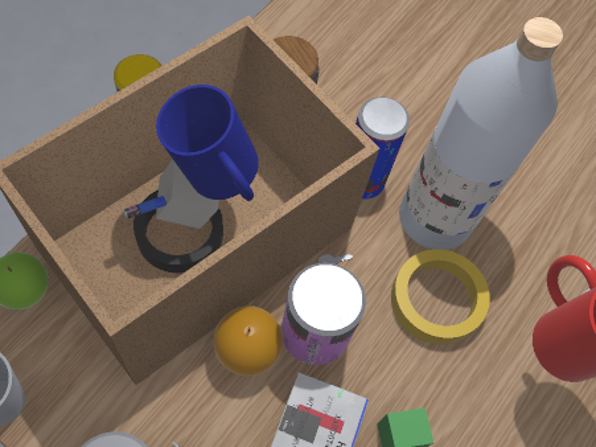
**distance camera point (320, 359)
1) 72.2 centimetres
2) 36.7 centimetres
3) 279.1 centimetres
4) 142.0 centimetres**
1

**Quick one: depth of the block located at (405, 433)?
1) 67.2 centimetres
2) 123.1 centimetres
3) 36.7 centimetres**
1

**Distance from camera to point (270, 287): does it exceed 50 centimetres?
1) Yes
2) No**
1

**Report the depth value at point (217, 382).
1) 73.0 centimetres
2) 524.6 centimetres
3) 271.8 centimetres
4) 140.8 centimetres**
1

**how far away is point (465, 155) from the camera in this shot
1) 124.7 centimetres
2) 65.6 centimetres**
2

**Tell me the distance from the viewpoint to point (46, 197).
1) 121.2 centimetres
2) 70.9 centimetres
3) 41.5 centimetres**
2

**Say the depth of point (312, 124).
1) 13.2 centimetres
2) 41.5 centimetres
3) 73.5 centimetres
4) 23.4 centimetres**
3

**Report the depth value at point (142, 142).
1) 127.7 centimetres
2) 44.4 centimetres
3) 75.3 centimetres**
3

